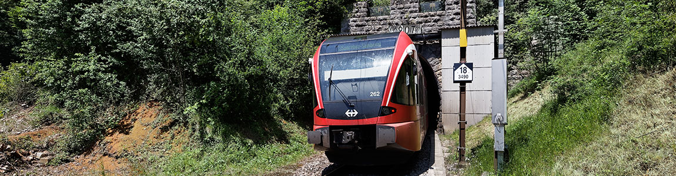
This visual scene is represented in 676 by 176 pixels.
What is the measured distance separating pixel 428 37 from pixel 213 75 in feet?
25.9

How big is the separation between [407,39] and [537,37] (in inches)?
273

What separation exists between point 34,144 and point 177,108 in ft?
11.0

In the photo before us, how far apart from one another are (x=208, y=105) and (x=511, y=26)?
38.2ft

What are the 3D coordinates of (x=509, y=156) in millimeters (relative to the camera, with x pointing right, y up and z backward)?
(3277, -1321, -7066)

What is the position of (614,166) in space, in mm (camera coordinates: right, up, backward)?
(3365, -962, -4496)

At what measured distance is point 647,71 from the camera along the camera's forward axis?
595cm

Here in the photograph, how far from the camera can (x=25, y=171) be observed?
8016mm

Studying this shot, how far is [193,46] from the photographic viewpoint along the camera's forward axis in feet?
32.3

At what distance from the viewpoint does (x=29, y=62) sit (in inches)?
506

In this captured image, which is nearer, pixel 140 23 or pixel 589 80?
pixel 589 80

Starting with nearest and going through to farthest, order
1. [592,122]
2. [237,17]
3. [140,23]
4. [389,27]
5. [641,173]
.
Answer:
[641,173]
[592,122]
[140,23]
[237,17]
[389,27]

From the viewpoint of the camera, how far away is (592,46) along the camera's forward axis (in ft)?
29.1

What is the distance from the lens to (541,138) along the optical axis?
6828mm

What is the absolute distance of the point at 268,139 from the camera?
34.7 feet

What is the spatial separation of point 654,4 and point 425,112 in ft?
18.1

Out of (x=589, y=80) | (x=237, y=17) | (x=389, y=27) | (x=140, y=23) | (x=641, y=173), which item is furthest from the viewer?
(x=389, y=27)

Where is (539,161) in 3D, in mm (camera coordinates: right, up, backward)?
(3220, -1170, -5910)

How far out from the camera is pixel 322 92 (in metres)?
7.29

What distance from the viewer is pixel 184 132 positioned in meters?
9.88

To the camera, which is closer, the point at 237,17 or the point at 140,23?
the point at 140,23

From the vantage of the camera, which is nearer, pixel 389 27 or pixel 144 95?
pixel 144 95

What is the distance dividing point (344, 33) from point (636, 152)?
13841 millimetres
